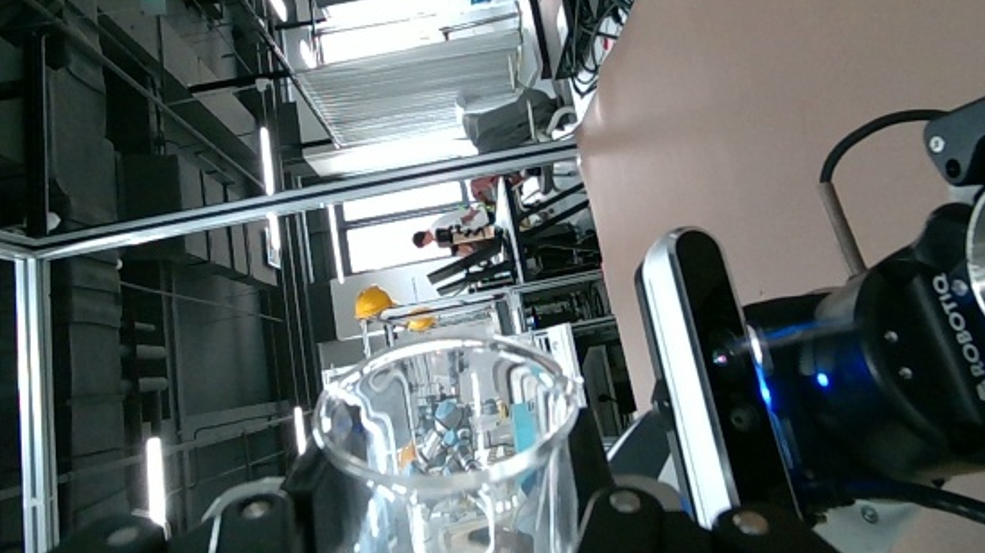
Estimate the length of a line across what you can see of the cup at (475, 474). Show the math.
Physical size ≈ 4.3 cm
Edge pixels: (346, 474), (570, 474)
Size in the image = 570 - 346 = 224 px
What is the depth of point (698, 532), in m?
0.11
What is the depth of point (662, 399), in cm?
24.6
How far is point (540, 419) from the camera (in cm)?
15.6
